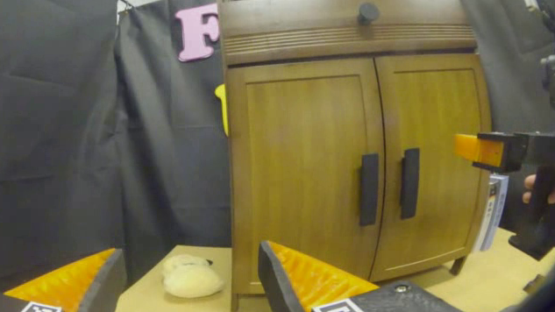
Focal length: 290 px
the spot at (322, 188) distance from viewpoint: 51 centimeters.
the spot at (288, 60) camera distance: 47 centimeters.
3D distance between the spot at (123, 212) and the spot at (322, 188): 125 centimeters.
the spot at (130, 113) depth from viewpoint: 131 centimeters.
distance between the spot at (130, 113) and the spot at (248, 184): 114 centimeters.
estimated 3D distance, the spot at (288, 60) to the spot at (37, 160): 115 centimeters.
camera proximity the spot at (238, 249) vs the spot at (123, 212): The spot at (238, 249).
the spot at (248, 184) z distance from camera: 48 centimeters.
